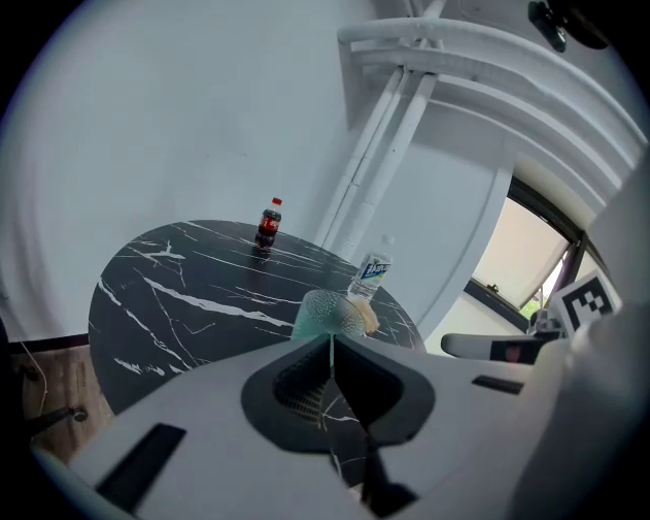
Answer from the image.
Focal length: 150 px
> From where the camera stands, is the spot at pixel (439, 175) or the spot at pixel (319, 267) closer? Tell me briefly.
The nearer one is the spot at pixel (319, 267).
> Could you estimate how much farther the spot at pixel (293, 137) is from the camera than the spot at pixel (216, 280)? Tell me briefly.
Approximately 45.7 centimetres.
> what's the gap in depth from the spot at pixel (311, 340) to the spot at pixel (428, 160)
Tell me briefly.
That's about 62.5 centimetres.
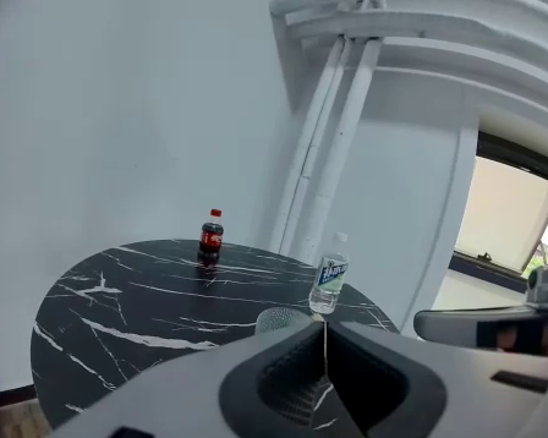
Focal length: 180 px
> From where the camera stands, is the spot at pixel (411, 130) or the spot at pixel (248, 197) closer? Tell me briefly.
The nearer one is the spot at pixel (411, 130).
> Could you estimate how much farther the spot at pixel (357, 158) is from the camera than the spot at pixel (437, 178)? Tell me briefly.
Approximately 24.2 centimetres.
> what's the gap in depth from the spot at pixel (336, 162) to the spot at pixel (229, 133)
Tell me briefly.
That's about 12.4 centimetres.
